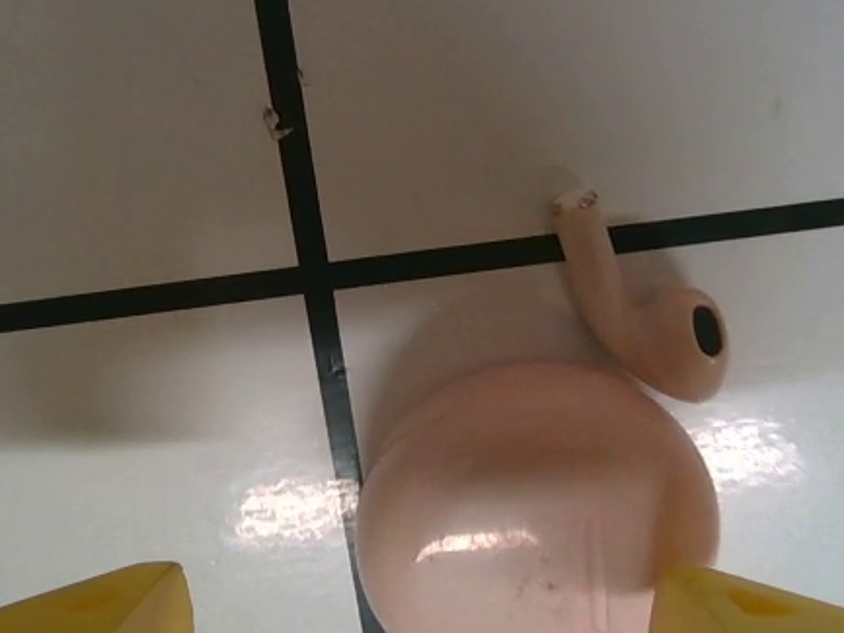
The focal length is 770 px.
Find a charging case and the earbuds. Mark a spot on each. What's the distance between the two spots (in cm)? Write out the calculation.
Charging case: pixel (540, 522), depth ≈ 10.1 cm
Earbuds: pixel (650, 310), depth ≈ 10.5 cm
Difference across the image ≈ 3.2 cm
Depth difference = 10.5 − 10.1 = 0.4 cm
Distance = √(difference across the image² + depth difference²) = √(3.2² + 0.4²) = 3.2 cm
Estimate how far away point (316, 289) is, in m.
0.105
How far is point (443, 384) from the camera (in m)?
0.111
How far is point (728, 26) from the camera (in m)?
0.096
